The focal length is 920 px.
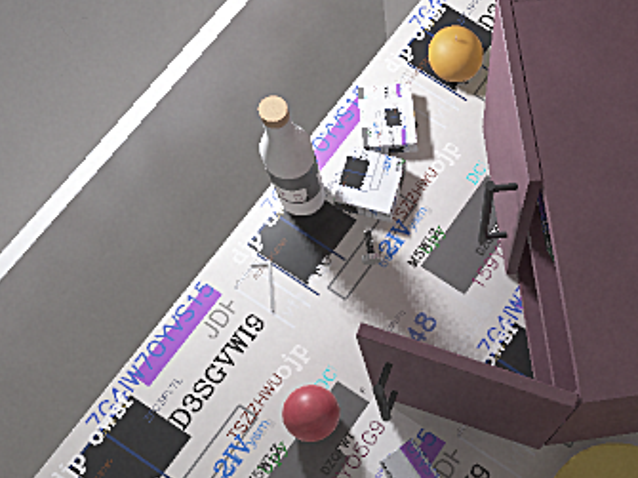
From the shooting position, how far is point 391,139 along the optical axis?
1.218m

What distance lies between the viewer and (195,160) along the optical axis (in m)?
1.340

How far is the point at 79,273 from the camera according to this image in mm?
1254

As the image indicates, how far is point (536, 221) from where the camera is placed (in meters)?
1.018

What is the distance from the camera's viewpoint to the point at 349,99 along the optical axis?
1274mm

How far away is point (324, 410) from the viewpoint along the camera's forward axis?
107.0cm

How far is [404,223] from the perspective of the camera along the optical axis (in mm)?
1203
